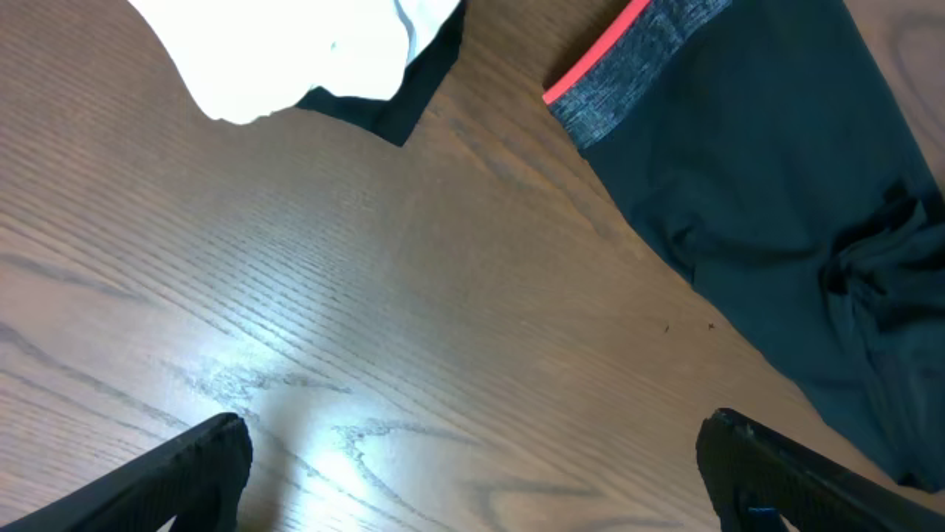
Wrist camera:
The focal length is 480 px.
Along the gripper's pointing direction, how far is the fingertip plane from the white garment at 257,50, in cm?
Answer: 19.8 cm
the depth at the dark cloth at 756,161, in cm?
Answer: 34.9 cm
How big a vertical shift, in the end effector's frame, aims the gripper at the white garment at 257,50, in cm?
Answer: Up by 6.4 cm
how much to nudge the hand left or right for the white garment at 257,50
Measure in cm.
Answer: Left by 11.3 cm
can u tell if the dark cloth at 756,161 is left or right of gripper
Answer: Right
